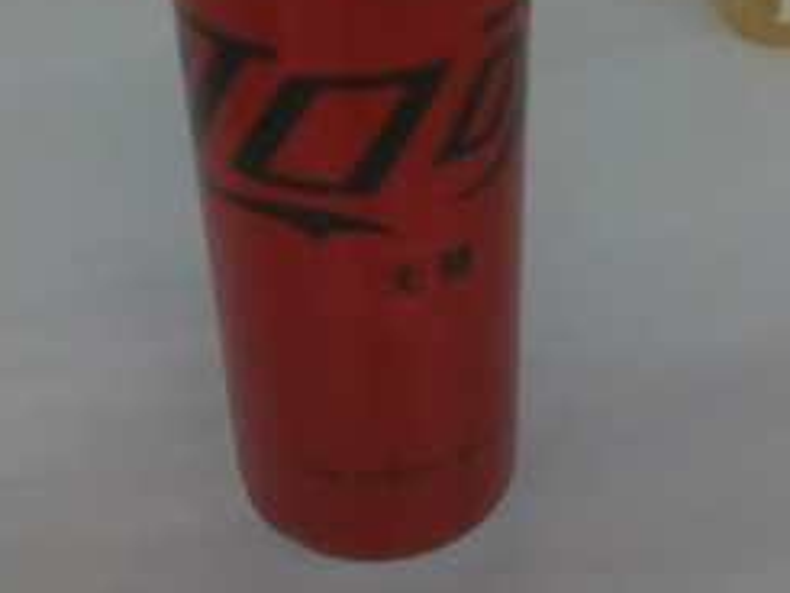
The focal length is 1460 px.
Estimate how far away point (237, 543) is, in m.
0.295
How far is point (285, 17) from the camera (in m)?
0.206
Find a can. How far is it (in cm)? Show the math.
Position in the image: (340, 188)
Endpoints: (195, 146), (523, 146)
Apparent size = 523 - 195 = 328 px
Real size: about 5.3 cm
Distance = focal length * real size / apparent size = 1460 * 5.3 / 328 = 23.6 cm
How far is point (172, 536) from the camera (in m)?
0.297
